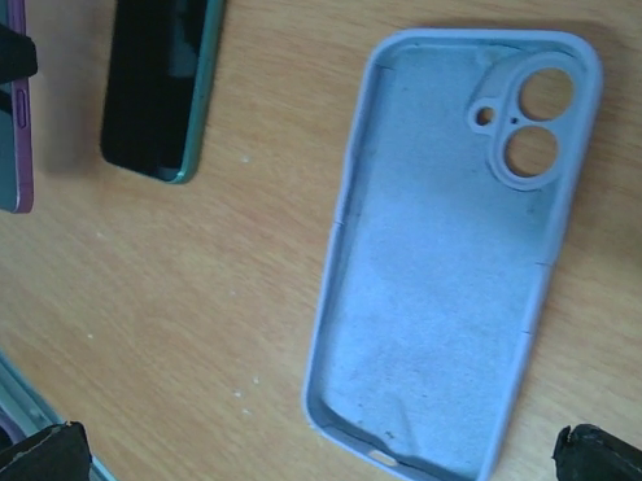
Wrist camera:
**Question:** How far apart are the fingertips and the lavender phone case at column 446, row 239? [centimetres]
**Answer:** approximately 10.0 centimetres

